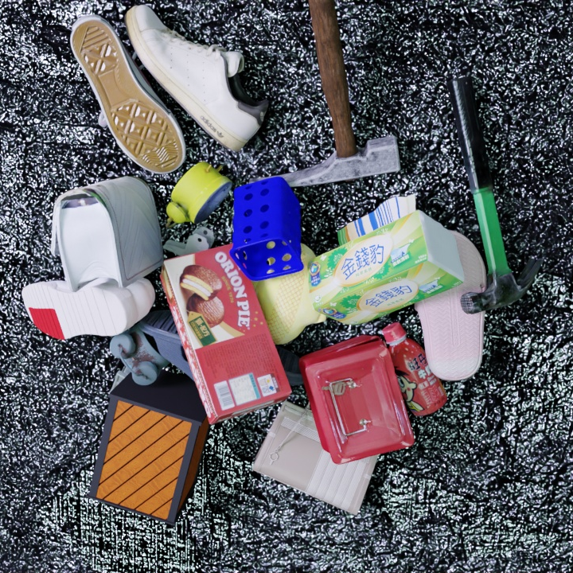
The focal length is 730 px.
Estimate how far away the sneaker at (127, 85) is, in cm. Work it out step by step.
Edges: (75, 21), (176, 169)
Real span parallel to the image plane ~ 25.5 cm
Apparent span = sqrt((176 - 75)**2 + (169 - 21)**2) = 179 px
Distance = focal length * real span / apparent span = 730 * 25.5 / 179 = 104.0 cm
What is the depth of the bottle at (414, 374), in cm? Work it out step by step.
Edges: (390, 323), (432, 413)
Real span parallel to the image plane ~ 14.7 cm
Apparent span = sqrt((432 - 390)**2 + (413 - 323)**2) = 99 px
Distance = focal length * real span / apparent span = 730 * 14.7 / 99 = 108.4 cm
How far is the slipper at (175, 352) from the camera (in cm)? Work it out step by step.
Edges: (141, 330), (302, 382)
Real span parallel to the image plane ~ 25.8 cm
Apparent span = sqrt((302 - 141)**2 + (382 - 330)**2) = 169 px
Distance = focal length * real span / apparent span = 730 * 25.8 / 169 = 111.4 cm
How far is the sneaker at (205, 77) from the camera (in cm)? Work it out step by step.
Edges: (133, 6), (256, 133)
Real span parallel to the image plane ~ 24.5 cm
Apparent span = sqrt((256 - 133)**2 + (133 - 6)**2) = 177 px
Distance = focal length * real span / apparent span = 730 * 24.5 / 177 = 101.0 cm
